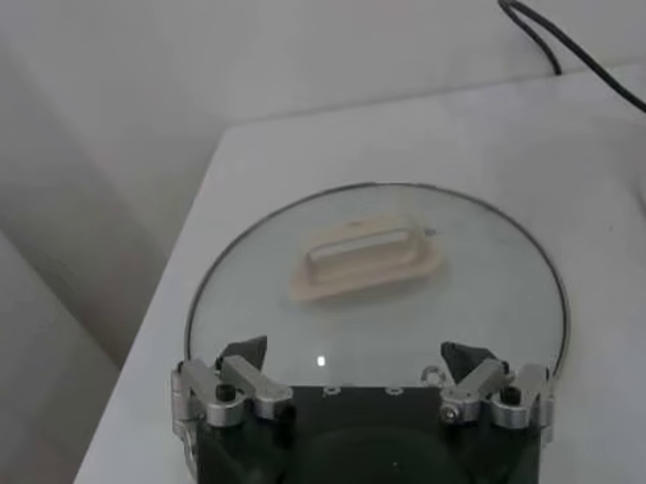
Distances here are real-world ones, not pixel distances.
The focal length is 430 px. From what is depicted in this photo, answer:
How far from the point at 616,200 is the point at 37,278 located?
28.35 inches

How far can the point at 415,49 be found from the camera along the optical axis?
541 mm

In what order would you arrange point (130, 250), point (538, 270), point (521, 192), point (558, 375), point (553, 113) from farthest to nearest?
point (130, 250), point (553, 113), point (521, 192), point (538, 270), point (558, 375)

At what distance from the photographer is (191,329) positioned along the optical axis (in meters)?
0.340

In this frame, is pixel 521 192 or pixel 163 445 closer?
pixel 163 445

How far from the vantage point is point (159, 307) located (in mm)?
375

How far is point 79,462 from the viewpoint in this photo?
0.653 meters

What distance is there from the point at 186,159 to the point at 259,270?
34.0cm

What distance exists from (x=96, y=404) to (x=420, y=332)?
0.630m

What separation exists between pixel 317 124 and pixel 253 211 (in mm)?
180

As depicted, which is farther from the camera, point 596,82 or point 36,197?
point 36,197

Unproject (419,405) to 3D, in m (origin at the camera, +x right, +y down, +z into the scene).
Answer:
(0.035, 0.059, 0.155)

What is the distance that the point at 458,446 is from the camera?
0.134m

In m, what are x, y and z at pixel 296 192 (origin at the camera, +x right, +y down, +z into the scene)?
(-0.027, -0.052, 0.457)

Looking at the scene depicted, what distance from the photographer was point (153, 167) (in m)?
0.648

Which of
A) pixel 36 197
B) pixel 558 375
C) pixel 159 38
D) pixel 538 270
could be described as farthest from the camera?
pixel 36 197

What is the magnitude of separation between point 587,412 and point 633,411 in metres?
0.025

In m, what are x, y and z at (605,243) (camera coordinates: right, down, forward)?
(0.222, 0.002, 0.332)

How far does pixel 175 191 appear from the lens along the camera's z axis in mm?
676

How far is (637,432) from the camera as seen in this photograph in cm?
23.1

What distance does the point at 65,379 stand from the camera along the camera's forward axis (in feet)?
2.131

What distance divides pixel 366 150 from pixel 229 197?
16.3cm

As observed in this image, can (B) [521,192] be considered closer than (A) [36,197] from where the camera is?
Yes
